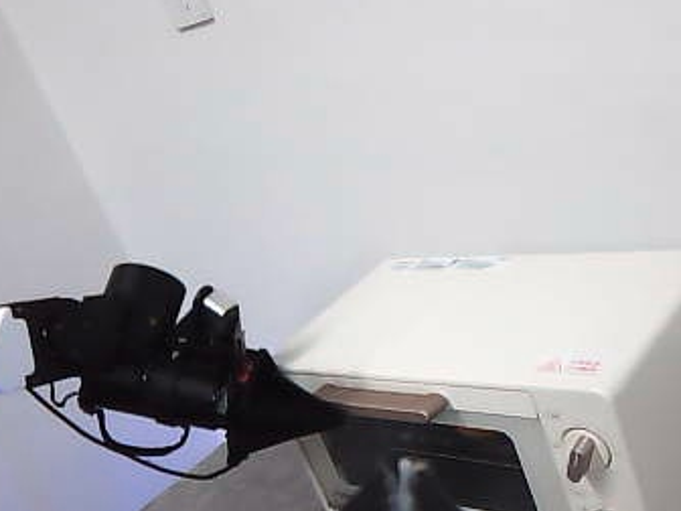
Prompt: How far does the oven located at (525, 396) lie from the point of view of this shot? I need it in m. Digits only.
Response: 0.64

Prompt: Depth to pixel (242, 130), please. I need it in m. Digits only.
Response: 1.37

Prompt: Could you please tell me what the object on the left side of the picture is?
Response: It is a black robotic arm with a cable hanging beneath it.

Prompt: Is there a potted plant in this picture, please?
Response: No, there is no potted plant in view.

Prompt: Report the depth value at pixel (254, 114). I need it in m. Digits only.
Response: 1.33

Prompt: Estimate depth: pixel (274, 244). I need it in m. Digits only.
Response: 1.45

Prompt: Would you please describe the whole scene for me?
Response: A black robotic arm reaches in from the left towards the brown handle of a white toaster oven. The oven has a dark front window and a control knob, and it sits on a grey surface. Behind them are plain, pale walls.

